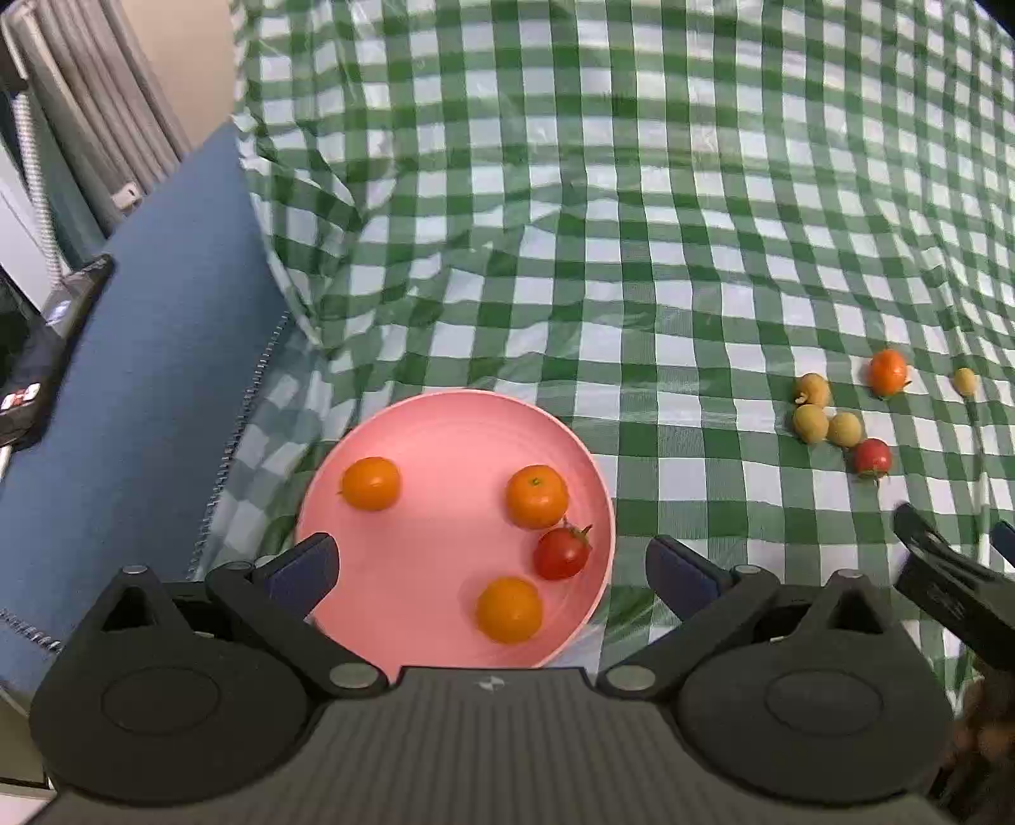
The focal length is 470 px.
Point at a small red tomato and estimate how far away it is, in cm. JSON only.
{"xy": [562, 551], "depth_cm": 25.9}
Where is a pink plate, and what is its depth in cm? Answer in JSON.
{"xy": [417, 565], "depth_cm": 28.6}
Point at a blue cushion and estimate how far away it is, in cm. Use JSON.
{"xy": [118, 482], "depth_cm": 21.3}
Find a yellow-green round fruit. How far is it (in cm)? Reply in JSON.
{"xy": [809, 419], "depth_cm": 28.8}
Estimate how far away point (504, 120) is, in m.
0.434
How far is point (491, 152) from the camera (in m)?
0.451
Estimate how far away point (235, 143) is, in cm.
35.4
